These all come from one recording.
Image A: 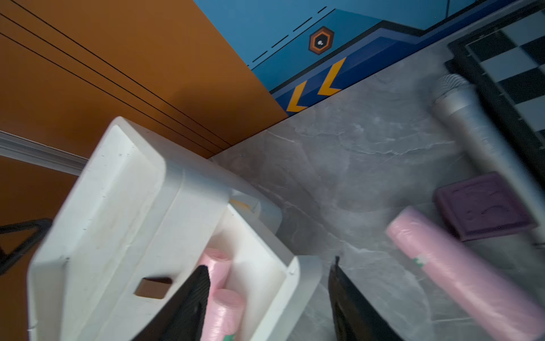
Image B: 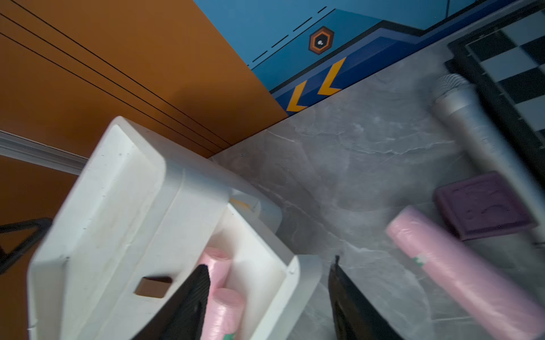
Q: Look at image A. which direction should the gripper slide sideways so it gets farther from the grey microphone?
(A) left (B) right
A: (A)
